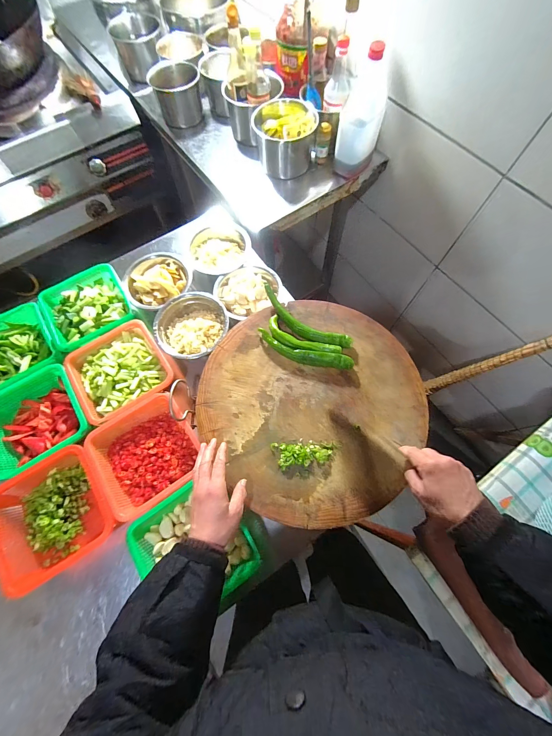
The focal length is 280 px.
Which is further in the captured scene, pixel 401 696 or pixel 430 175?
pixel 430 175

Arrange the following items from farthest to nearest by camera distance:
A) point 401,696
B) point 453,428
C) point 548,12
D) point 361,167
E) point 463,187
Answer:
1. point 453,428
2. point 361,167
3. point 463,187
4. point 548,12
5. point 401,696

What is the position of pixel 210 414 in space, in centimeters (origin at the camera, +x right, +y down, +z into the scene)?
(-11.7, 8.4, 50.2)

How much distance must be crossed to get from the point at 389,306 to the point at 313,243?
0.511 metres

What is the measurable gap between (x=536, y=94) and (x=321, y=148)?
0.468 meters

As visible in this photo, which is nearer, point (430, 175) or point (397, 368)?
point (397, 368)

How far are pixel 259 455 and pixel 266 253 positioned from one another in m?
0.725

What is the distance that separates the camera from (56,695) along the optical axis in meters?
0.424

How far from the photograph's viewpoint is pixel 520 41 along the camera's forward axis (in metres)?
0.553

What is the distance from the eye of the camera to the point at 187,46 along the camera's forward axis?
933 millimetres

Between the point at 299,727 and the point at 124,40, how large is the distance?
5.291 feet

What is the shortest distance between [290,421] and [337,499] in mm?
146

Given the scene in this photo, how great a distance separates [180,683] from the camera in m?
0.283

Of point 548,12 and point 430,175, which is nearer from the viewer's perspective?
point 548,12

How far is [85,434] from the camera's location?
0.520 m

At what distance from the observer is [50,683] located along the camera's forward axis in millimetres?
431

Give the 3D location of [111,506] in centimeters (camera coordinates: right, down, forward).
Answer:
(-27.1, 22.8, 46.3)

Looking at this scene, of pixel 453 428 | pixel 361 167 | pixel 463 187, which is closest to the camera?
pixel 463 187

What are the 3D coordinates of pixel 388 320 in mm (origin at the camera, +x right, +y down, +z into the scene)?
(510, -217, 1277)

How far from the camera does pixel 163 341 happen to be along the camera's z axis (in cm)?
59.2

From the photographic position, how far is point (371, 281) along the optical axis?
49.05 inches

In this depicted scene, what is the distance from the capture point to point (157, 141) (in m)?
1.172

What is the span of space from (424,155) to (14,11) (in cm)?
139.4
